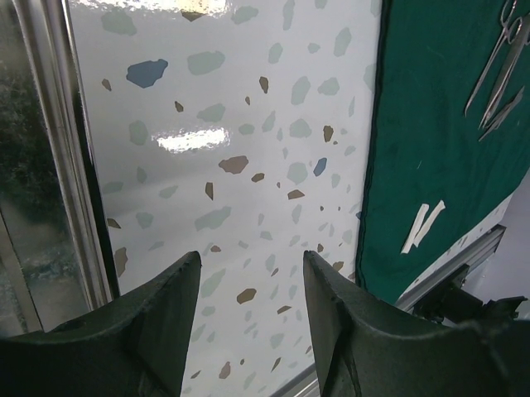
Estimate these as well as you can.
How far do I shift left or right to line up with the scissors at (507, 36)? Just about 27.6 centimetres right.
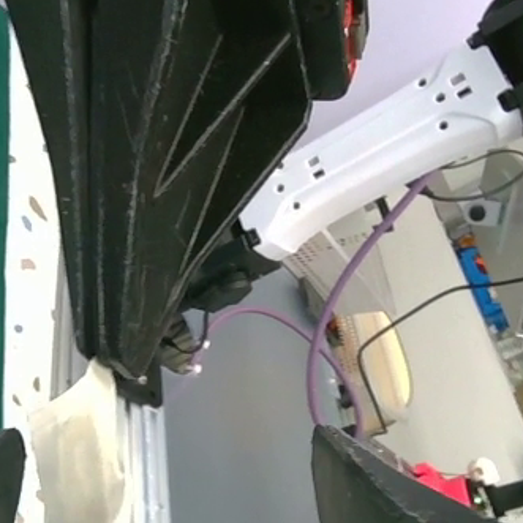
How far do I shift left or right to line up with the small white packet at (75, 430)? Just about 1.7 centimetres left.
